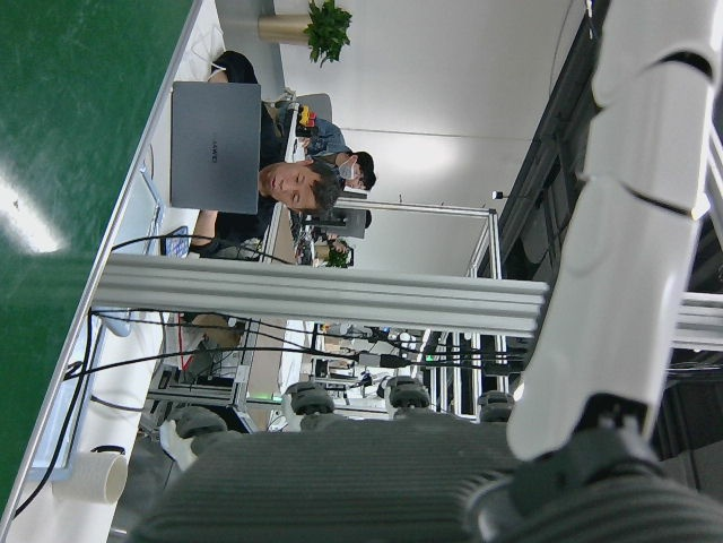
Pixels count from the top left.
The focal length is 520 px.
1. Which has more distance from the camera: the spot at (x=255, y=190) or the spot at (x=493, y=307)?
1) the spot at (x=493, y=307)
2) the spot at (x=255, y=190)
2
2. Give the depth of the spot at (x=14, y=126) relative to the camera.
1) 339 mm
2) 215 mm
1
3. How much extra distance from the camera does the spot at (x=72, y=243) have compared with the spot at (x=514, y=432)?
1) 175 mm
2) 346 mm
3) 685 mm
2
